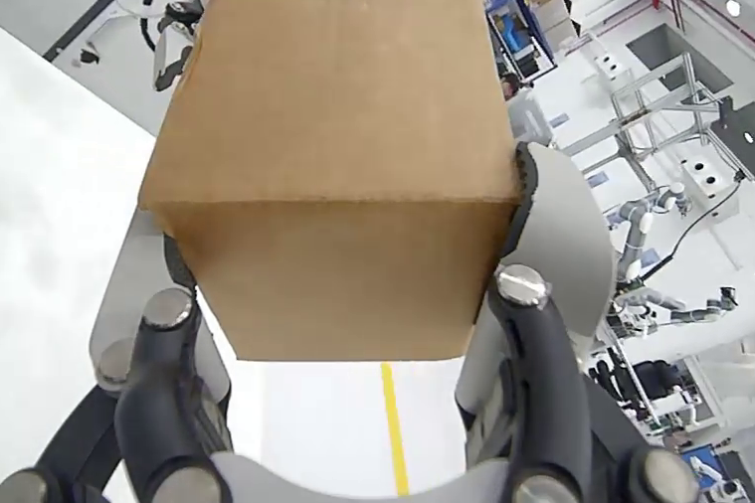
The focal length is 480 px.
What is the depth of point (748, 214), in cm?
617.6
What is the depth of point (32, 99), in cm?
58.2
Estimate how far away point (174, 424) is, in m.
0.070
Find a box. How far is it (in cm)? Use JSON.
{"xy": [331, 177], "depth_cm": 9.9}
